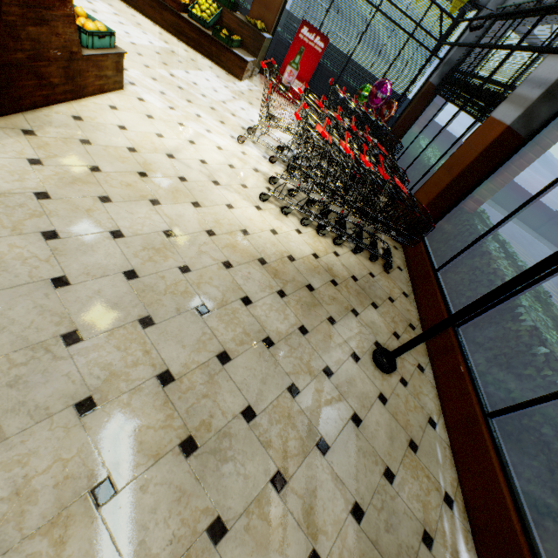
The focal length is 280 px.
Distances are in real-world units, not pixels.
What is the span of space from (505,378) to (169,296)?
3.26 meters

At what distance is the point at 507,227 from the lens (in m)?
13.9

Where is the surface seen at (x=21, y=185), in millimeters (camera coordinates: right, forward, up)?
(-2065, 2236, 751)

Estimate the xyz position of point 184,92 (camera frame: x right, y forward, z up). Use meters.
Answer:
(-1.66, 4.89, 3.26)

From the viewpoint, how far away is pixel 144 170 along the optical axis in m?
3.07

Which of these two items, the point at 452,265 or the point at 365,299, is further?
the point at 452,265

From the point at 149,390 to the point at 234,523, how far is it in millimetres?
898

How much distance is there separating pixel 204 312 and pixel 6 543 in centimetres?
151

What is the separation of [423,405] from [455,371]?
1.81 ft

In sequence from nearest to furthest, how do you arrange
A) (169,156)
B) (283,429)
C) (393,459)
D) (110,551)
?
1. (110,551)
2. (283,429)
3. (393,459)
4. (169,156)

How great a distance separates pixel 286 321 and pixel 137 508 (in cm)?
168

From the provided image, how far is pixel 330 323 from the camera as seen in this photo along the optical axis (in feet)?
9.76

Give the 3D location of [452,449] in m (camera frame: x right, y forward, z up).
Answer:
(1.66, 2.67, -1.63)

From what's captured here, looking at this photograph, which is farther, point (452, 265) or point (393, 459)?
point (452, 265)

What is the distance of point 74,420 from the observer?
1507 millimetres

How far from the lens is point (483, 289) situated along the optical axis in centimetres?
347

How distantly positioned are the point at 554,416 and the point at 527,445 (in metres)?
0.33

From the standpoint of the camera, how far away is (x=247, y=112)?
229 inches

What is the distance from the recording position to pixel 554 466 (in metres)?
2.15

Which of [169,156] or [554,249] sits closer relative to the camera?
[169,156]

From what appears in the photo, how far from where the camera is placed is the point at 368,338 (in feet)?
10.2

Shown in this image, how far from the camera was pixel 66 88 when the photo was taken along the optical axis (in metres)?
3.07

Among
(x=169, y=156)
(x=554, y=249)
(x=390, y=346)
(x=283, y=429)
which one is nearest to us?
(x=283, y=429)
